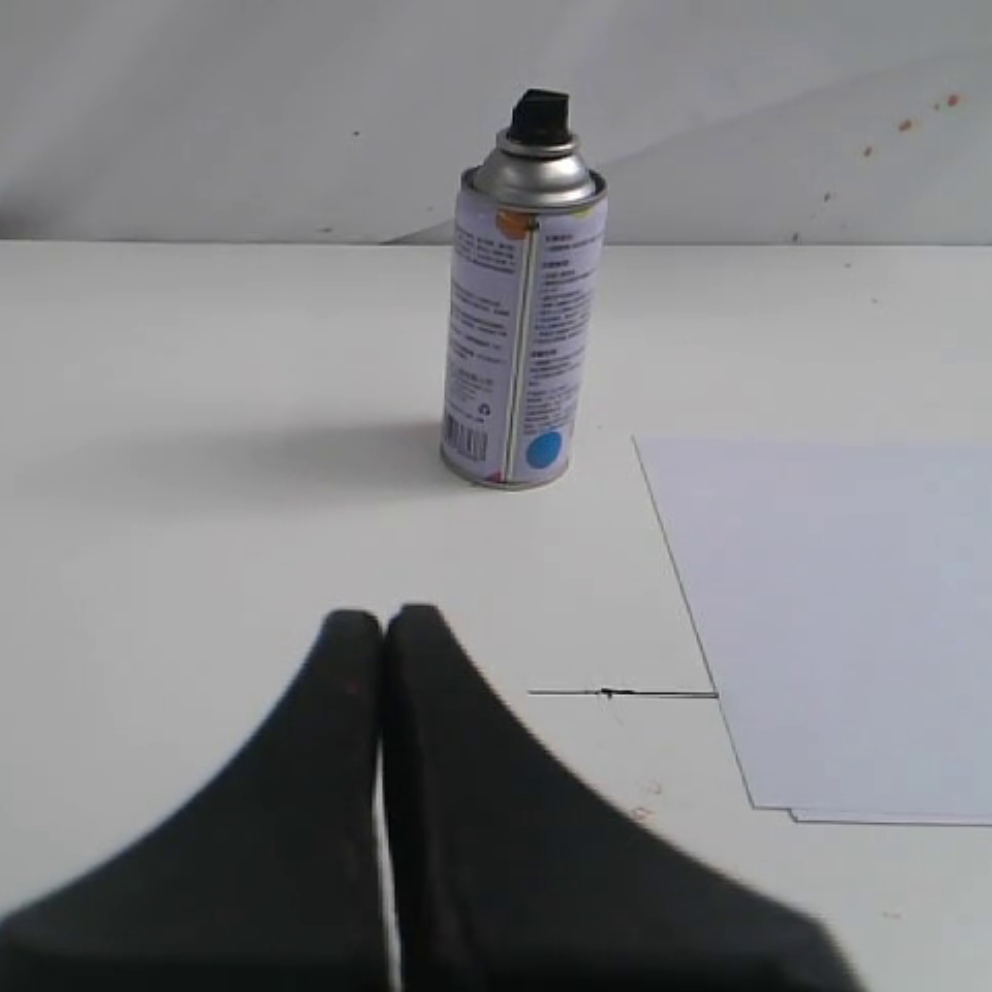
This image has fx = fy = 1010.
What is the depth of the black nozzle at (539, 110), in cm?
37.9
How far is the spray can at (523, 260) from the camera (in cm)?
41.7
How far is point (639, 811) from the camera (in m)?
0.313
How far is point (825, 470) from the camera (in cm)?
46.6
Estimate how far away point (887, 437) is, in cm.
49.0
